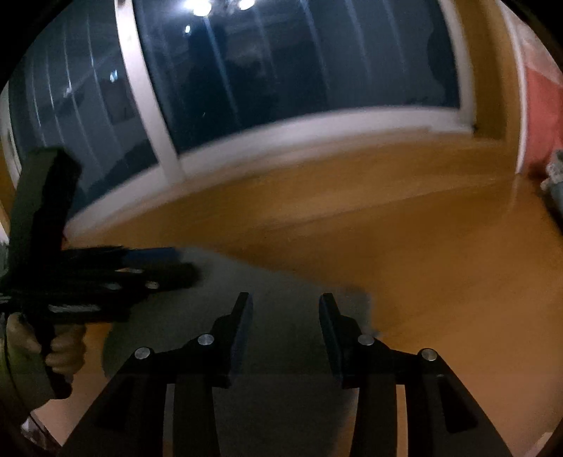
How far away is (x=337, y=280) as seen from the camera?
0.819 ft

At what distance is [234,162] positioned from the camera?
1.164 ft

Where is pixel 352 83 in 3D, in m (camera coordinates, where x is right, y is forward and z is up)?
(0.121, 0.289, 0.276)

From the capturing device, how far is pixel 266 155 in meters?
0.350

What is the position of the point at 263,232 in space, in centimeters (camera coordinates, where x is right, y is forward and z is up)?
(-2.8, 31.8, 1.5)

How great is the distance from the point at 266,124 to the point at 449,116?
406mm

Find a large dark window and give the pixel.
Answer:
(282,70)

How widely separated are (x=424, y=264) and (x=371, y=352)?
20.9 centimetres

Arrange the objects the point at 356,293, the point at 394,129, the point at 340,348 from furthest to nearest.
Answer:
the point at 394,129 > the point at 356,293 > the point at 340,348

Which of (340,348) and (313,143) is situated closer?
(340,348)

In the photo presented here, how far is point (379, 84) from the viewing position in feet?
0.945

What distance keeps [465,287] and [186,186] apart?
45.1 centimetres

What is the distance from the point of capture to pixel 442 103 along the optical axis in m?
0.298

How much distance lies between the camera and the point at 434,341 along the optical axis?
0.524ft

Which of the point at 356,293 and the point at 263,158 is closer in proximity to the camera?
the point at 356,293

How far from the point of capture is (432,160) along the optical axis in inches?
10.98

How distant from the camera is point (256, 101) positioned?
304 mm

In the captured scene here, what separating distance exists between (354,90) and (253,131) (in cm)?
19.3
